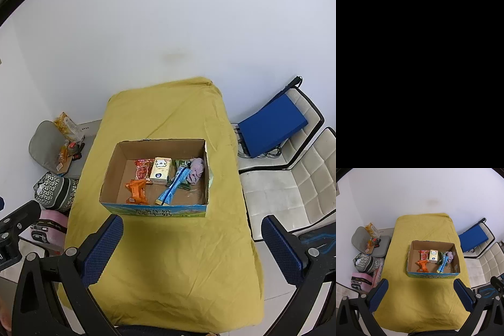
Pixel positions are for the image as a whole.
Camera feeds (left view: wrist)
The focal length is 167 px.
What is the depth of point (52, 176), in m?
0.767
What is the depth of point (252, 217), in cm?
82.8
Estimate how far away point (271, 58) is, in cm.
77.7
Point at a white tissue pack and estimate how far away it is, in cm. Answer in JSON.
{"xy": [161, 170], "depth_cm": 59.4}
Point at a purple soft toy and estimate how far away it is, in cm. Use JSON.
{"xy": [196, 170], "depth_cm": 57.9}
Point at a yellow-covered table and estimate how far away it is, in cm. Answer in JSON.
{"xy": [166, 255], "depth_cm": 45.7}
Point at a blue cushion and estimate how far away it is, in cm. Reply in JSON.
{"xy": [271, 128], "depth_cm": 95.3}
